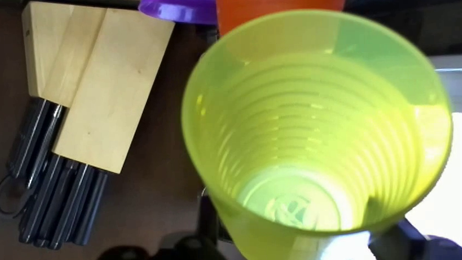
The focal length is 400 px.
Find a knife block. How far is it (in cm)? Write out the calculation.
Pixel: (94, 46)
Edges: (56, 152), (101, 8)
Size in the image = sqrt((101 - 56)^2 + (152 - 8)^2) = 151 px
Real size ≈ 19.4 cm
Distance from the camera = focal length * real size / size in the image = 400 * 19.4 / 151 = 51.4 cm
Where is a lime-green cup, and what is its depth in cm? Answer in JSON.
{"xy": [291, 98], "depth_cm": 16.2}
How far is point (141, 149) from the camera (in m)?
0.703
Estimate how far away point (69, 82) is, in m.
0.511
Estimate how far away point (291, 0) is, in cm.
18.7
